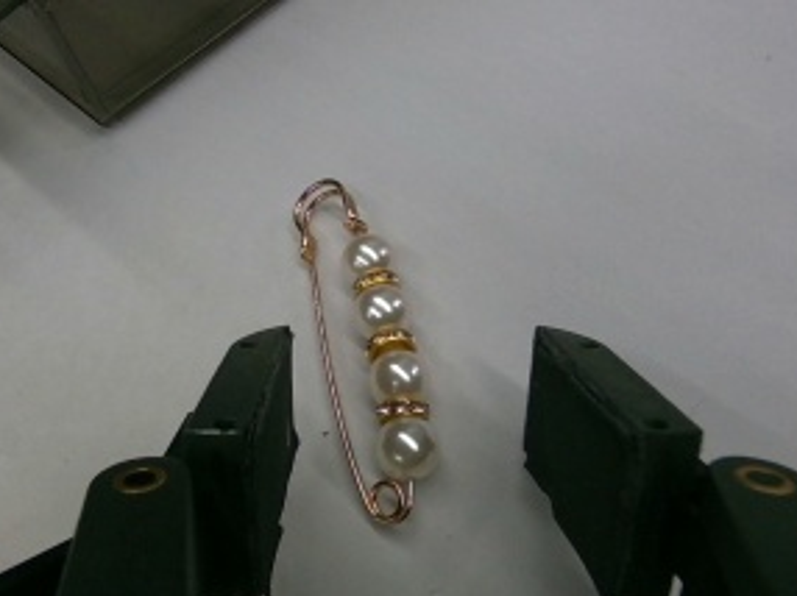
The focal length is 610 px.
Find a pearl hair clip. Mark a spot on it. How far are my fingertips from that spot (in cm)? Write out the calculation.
Where the fingertips would meet: at (406, 369), depth ≈ 11.2 cm
Pearl hair clip: at (405, 449), depth ≈ 10.8 cm
Ahead = object depth - fingertip depth = 10.8 - 11.2 = -0.4 cm
Right of the fingertips ≈ 0.0 cm
Down from the fingertips ≈ 1.4 cm
Total distance = √(ahead² + right² + down²) = √((-0.4)² + 0.0² + 1.4²) = 1.5 cm
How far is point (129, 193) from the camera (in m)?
0.150
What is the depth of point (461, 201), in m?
0.140
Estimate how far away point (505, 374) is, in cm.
12.0
